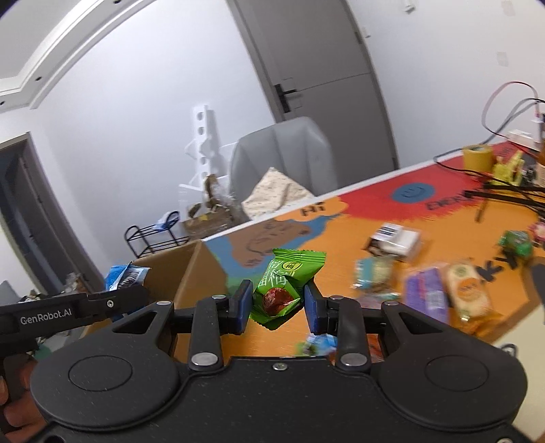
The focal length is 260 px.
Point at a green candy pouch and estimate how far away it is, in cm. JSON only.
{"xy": [285, 285], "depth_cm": 13.2}
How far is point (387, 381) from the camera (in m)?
0.046
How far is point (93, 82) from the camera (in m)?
1.604
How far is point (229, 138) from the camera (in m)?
1.901
